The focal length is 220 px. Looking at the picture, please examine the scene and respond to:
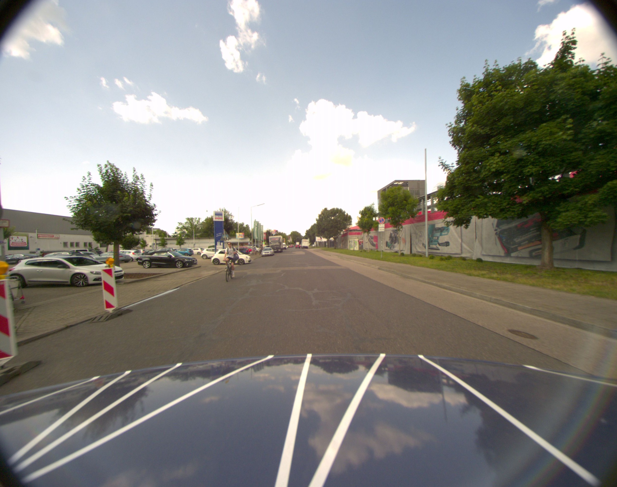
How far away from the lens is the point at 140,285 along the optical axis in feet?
34.7

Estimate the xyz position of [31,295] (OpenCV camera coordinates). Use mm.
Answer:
(-11270, 2028, 8772)

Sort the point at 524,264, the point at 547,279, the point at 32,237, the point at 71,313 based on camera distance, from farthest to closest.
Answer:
1. the point at 32,237
2. the point at 524,264
3. the point at 547,279
4. the point at 71,313

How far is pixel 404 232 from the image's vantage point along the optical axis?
25.2m

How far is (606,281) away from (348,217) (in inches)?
1826

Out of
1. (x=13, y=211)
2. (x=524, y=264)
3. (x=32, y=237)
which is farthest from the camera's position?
(x=32, y=237)

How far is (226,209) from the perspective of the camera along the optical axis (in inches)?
1245

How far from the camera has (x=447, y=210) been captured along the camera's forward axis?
34.5ft

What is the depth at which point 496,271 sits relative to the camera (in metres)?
10.9

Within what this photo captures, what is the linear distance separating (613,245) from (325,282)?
1144 centimetres

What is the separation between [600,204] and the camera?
6460 mm

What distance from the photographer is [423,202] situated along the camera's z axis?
22746 millimetres

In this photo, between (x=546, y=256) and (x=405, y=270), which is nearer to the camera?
(x=546, y=256)

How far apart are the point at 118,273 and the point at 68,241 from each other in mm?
78613

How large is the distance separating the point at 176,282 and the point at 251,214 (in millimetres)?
27201

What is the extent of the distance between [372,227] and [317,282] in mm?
22117

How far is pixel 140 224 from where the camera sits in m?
13.3

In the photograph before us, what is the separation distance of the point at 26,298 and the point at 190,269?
30.3ft

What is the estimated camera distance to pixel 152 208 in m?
13.9

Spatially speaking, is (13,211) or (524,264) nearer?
(524,264)

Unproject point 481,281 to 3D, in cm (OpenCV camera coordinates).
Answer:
(705, 146, 888)

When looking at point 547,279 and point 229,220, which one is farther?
point 229,220

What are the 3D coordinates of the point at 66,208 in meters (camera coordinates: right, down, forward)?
(-12.92, -1.98, 11.49)
